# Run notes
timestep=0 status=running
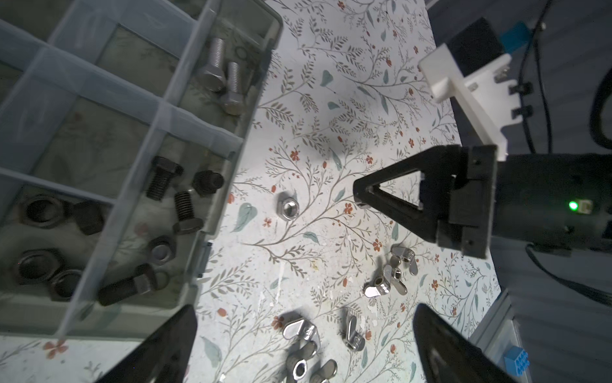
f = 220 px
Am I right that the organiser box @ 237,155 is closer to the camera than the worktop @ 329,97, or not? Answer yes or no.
Yes

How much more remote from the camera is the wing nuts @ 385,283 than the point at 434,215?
Approx. 151 mm

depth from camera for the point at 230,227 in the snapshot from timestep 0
Approx. 228 mm

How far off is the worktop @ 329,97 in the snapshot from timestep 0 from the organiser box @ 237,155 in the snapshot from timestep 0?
Approx. 191 mm

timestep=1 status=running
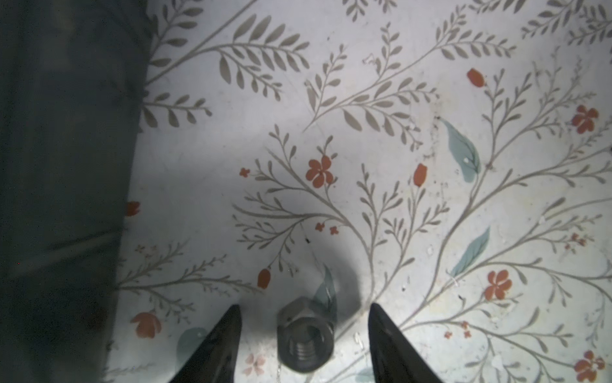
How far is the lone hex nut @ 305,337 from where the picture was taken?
Approx. 98 mm

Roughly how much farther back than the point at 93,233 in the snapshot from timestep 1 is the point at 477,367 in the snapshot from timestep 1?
Approx. 43 mm

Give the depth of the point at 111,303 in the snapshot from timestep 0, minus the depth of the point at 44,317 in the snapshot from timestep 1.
104 mm

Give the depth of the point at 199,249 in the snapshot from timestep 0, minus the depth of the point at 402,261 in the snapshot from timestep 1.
66 mm

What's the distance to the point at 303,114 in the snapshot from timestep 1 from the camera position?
Approx. 96 mm

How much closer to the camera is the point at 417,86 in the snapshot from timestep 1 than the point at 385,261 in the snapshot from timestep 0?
244 mm

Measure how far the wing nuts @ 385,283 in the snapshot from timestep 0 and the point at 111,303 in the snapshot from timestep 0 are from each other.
Approx. 304 mm

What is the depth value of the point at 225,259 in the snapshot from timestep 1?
Approx. 96 mm

